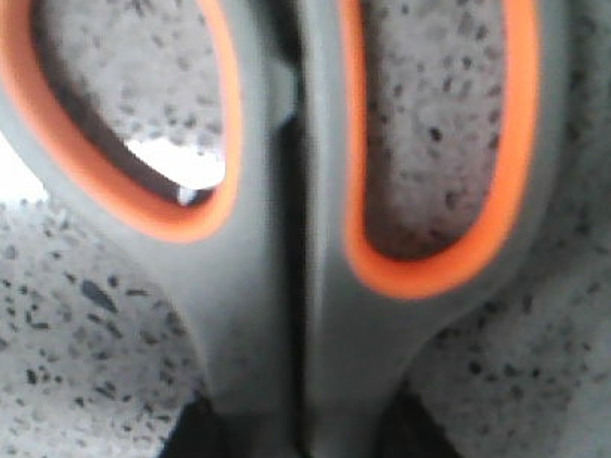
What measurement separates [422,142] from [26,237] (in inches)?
2.09

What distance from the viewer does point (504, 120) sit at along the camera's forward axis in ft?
0.273

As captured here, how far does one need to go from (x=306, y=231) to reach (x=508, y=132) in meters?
0.026

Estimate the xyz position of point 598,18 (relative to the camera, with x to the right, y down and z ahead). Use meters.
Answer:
(0.035, -0.025, 0.090)

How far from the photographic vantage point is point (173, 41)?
0.280ft

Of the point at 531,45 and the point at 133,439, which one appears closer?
the point at 531,45

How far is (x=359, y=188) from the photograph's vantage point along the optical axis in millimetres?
85

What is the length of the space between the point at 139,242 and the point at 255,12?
0.098ft

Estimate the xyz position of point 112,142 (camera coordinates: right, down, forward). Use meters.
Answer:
(-0.023, -0.010, 0.089)

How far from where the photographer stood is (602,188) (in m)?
0.097

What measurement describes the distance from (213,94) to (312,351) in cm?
3.4

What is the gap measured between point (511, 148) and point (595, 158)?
0.063 ft

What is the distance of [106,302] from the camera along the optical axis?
0.327 feet

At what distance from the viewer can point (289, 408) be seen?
0.316 feet

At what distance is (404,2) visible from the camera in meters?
0.087

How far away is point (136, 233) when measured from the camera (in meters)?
0.087

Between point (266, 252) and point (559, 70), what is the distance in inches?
1.52

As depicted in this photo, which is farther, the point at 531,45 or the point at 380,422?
the point at 380,422

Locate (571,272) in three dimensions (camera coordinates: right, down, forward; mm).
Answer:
(36, 6, 100)

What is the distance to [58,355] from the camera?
105 mm
